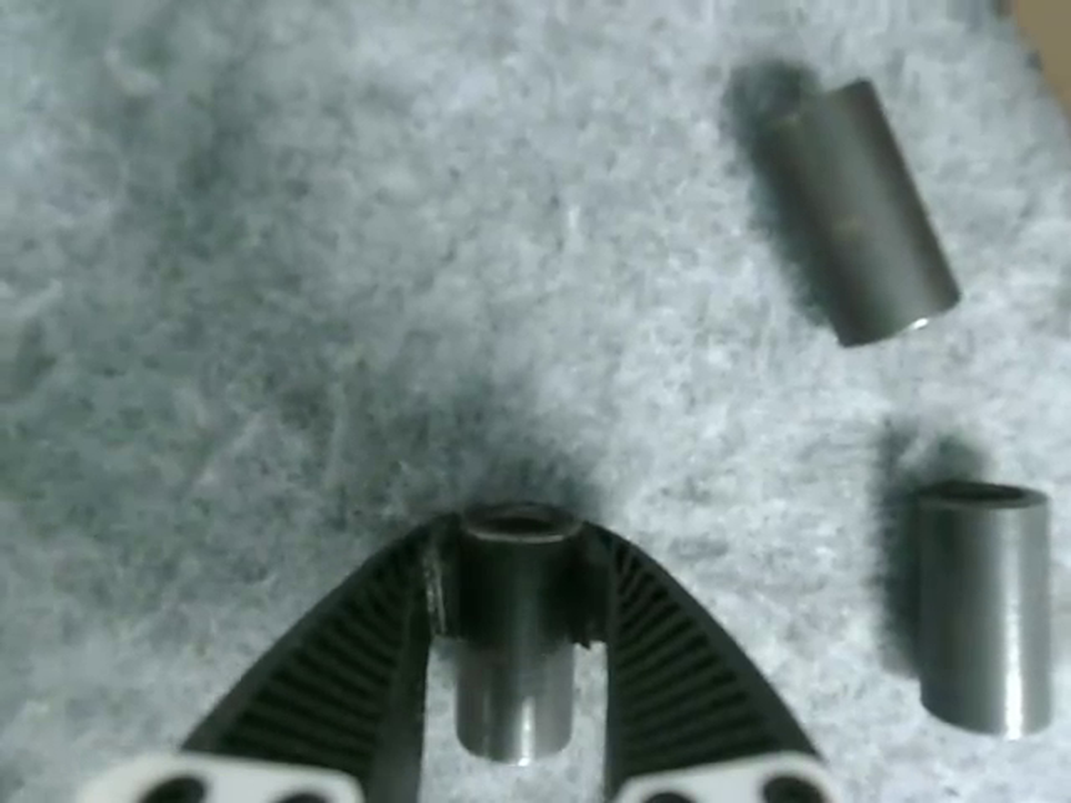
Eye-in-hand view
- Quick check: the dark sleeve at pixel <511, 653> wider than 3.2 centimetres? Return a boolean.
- False
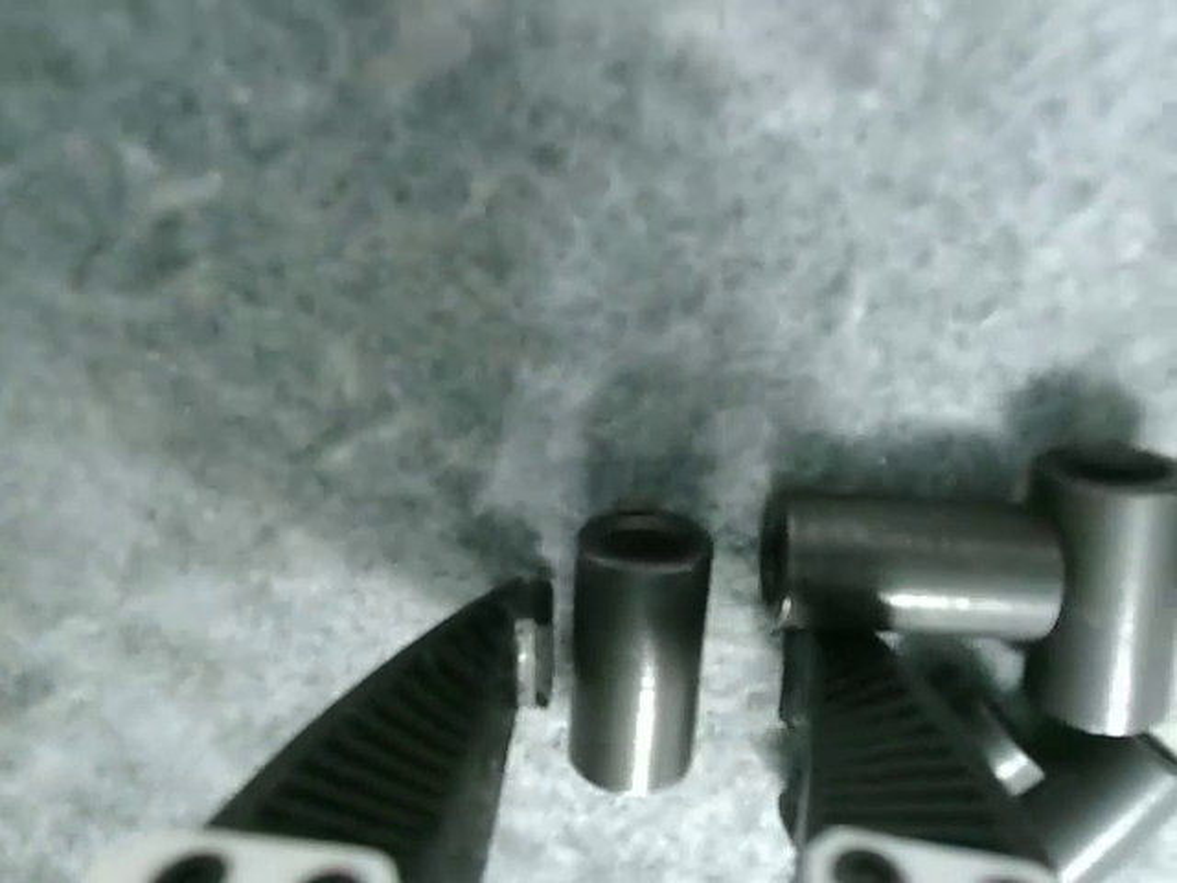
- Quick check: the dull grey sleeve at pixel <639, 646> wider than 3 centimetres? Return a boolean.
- False
